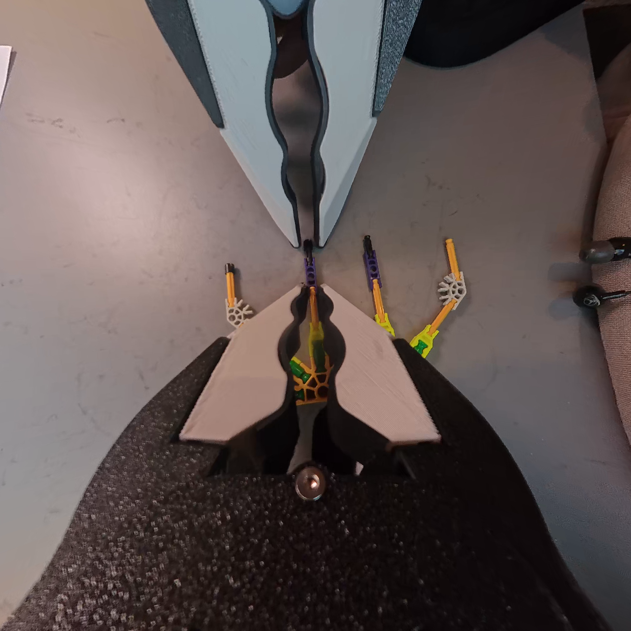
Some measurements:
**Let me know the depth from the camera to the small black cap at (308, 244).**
Roughly 155 millimeters.

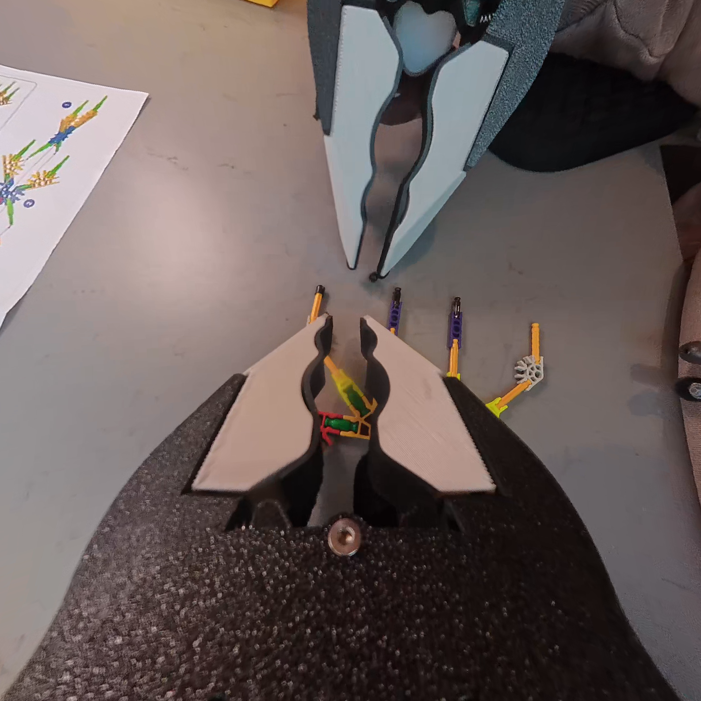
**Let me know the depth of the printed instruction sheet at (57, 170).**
Roughly 200 millimeters.

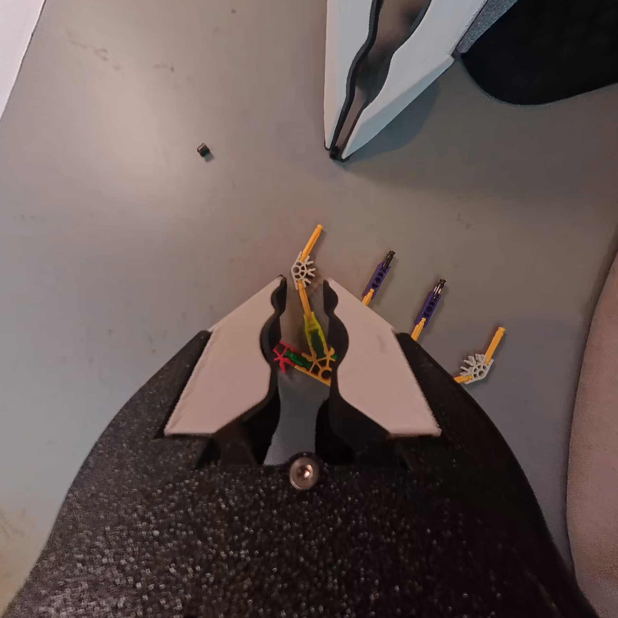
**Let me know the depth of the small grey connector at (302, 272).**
Roughly 157 millimeters.

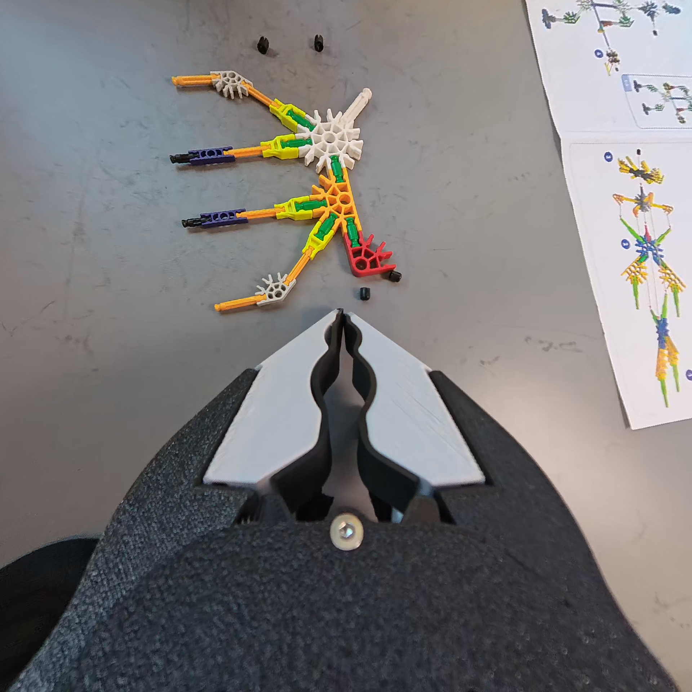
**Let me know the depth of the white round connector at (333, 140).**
Roughly 167 millimeters.

